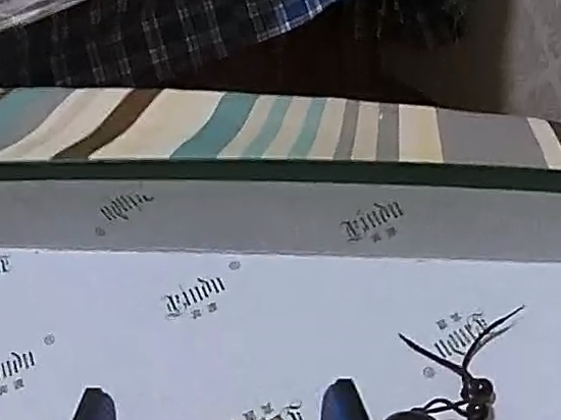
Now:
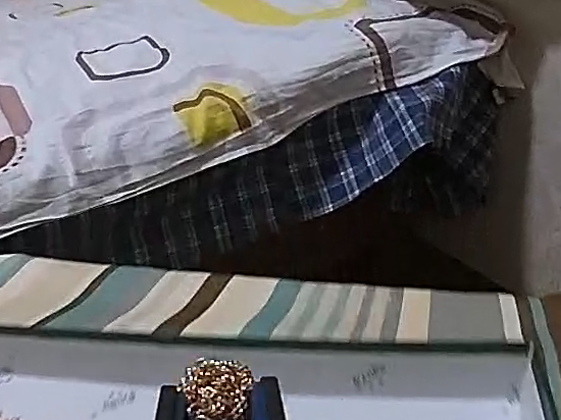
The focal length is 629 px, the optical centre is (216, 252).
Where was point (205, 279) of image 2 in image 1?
[126, 94]
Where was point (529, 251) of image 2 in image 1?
[510, 91]
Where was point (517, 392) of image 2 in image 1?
out of view
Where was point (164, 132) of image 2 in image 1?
out of view
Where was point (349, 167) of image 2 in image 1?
out of view
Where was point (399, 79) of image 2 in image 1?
out of view
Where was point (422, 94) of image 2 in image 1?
out of view
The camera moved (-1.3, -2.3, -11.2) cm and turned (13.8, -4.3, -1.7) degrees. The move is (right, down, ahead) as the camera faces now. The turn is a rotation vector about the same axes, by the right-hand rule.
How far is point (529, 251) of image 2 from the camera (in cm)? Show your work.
Match in image 1: (510, 91)
Lens distortion: too large to triangulate
Estimated depth ≈ 91.1 cm
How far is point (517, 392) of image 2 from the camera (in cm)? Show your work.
Match in image 1: out of view, so can't triangulate
Estimated depth ≈ 26.3 cm
